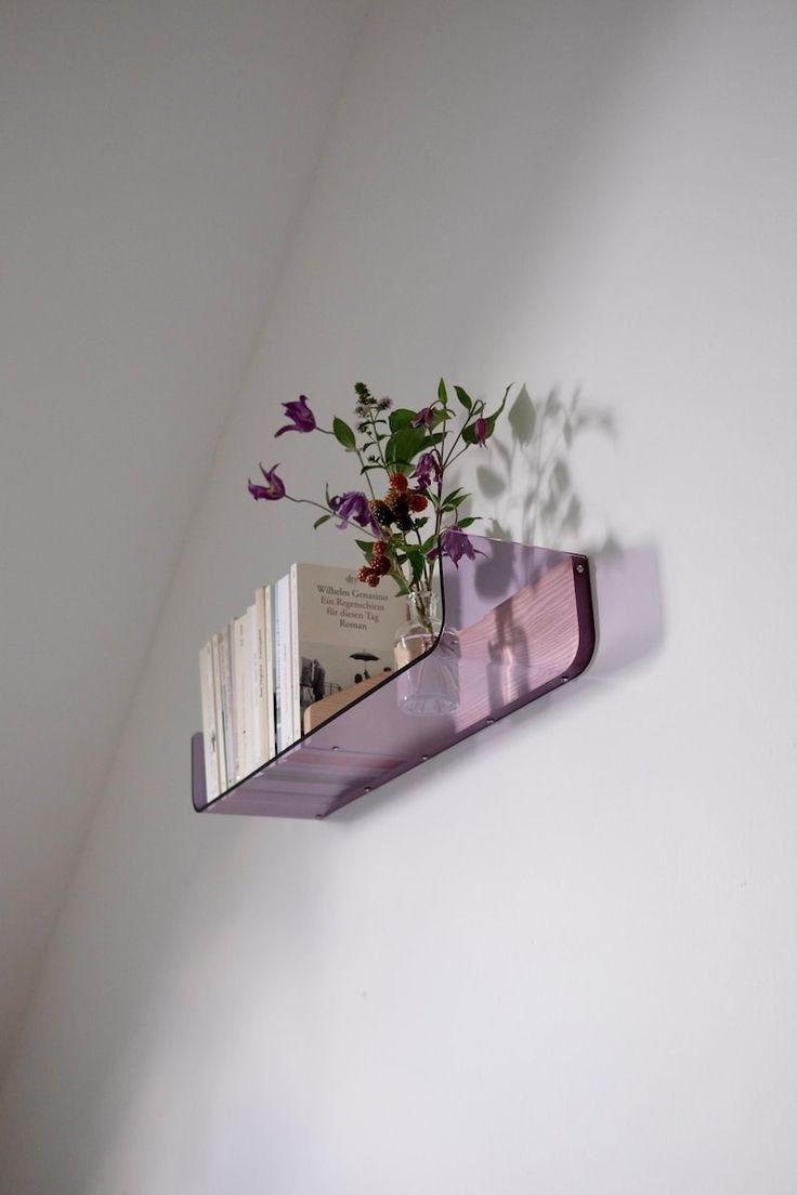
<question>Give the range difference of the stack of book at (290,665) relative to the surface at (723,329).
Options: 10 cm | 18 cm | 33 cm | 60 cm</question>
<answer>33 cm</answer>
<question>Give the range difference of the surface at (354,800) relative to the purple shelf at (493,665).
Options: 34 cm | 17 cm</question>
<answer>34 cm</answer>
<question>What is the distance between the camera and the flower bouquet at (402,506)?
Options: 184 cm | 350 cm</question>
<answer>184 cm</answer>
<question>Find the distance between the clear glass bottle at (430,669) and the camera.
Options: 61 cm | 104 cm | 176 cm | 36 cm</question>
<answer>176 cm</answer>
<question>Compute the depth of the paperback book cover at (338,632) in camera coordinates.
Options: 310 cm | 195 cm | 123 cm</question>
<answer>195 cm</answer>
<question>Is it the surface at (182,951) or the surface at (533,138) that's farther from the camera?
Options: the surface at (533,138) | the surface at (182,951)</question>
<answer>the surface at (182,951)</answer>
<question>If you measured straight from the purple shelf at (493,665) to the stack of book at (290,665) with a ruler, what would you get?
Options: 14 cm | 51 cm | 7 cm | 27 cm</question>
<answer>27 cm</answer>
